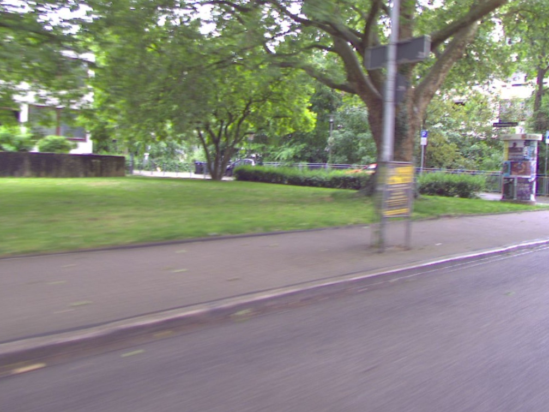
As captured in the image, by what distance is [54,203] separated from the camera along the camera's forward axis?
13.3 meters

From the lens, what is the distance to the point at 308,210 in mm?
13741

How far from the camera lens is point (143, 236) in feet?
28.6

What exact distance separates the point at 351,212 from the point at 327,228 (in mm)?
2615

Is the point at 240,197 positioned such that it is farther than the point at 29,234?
Yes

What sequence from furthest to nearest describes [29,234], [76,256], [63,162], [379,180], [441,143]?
[441,143] > [63,162] > [379,180] > [29,234] > [76,256]

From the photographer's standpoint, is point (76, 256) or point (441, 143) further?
point (441, 143)

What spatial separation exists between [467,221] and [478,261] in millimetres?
5288

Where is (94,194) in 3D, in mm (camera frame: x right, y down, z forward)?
(-5501, -331, 15985)

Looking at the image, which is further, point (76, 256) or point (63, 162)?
point (63, 162)

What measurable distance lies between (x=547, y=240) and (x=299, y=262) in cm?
749

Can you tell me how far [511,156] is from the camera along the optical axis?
23.0m

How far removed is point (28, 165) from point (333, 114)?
885 inches

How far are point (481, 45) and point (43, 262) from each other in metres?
24.6

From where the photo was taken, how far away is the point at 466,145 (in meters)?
43.4

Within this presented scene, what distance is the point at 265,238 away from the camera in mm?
10044

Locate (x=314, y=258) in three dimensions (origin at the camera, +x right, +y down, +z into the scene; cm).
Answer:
(59, 77, 837)

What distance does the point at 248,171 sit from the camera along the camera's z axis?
113 feet

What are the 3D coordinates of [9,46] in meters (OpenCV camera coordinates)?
(-5.06, -2.93, 9.70)

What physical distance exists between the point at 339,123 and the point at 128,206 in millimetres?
33732

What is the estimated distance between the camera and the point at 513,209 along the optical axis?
1948cm

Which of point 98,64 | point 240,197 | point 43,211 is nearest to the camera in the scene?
point 43,211

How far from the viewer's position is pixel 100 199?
47.6 ft
